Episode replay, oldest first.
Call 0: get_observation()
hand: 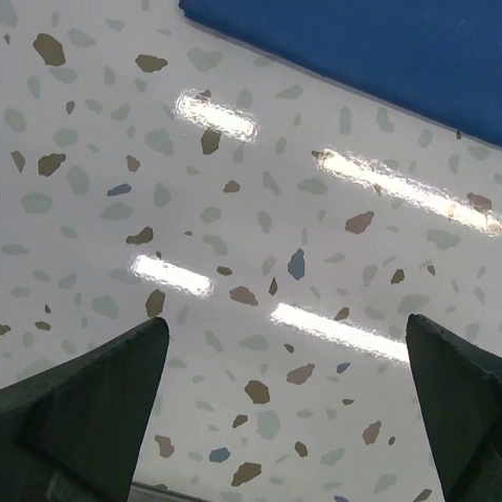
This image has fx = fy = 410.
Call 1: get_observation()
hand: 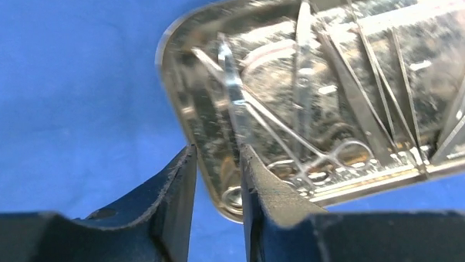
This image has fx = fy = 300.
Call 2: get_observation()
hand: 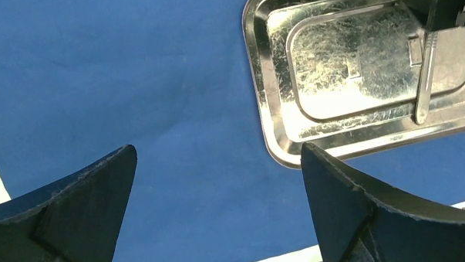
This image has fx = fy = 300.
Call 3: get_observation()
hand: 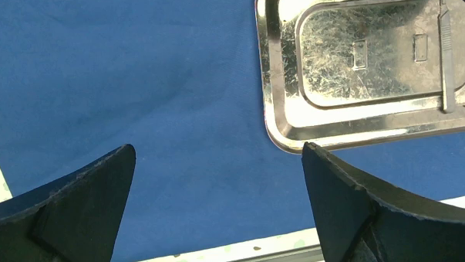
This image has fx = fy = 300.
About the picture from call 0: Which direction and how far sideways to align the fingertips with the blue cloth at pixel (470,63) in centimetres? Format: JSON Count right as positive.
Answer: {"right_cm": 11.7}
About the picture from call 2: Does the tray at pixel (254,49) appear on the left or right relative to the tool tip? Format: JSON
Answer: {"answer": "right"}
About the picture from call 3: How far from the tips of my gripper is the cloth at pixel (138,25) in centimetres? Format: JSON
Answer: {"answer_cm": 14.4}
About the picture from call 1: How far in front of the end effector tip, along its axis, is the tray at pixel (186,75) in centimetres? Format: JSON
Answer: {"answer_cm": 4.8}
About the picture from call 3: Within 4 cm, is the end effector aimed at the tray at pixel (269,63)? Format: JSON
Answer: {"answer": false}
